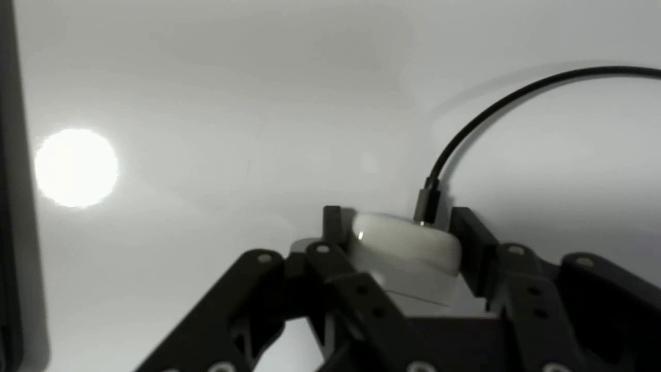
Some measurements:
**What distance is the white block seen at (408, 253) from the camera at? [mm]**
149 millimeters

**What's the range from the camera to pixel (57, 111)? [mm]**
170 millimeters

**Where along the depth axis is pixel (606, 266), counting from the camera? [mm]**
115 millimeters

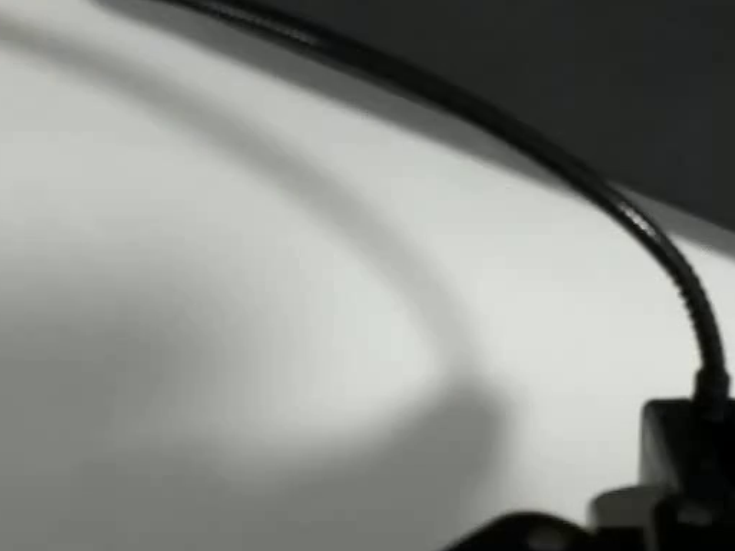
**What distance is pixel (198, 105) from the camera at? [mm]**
206 millimeters

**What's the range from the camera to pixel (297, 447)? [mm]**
235 millimeters

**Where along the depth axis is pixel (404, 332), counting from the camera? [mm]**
227 millimeters

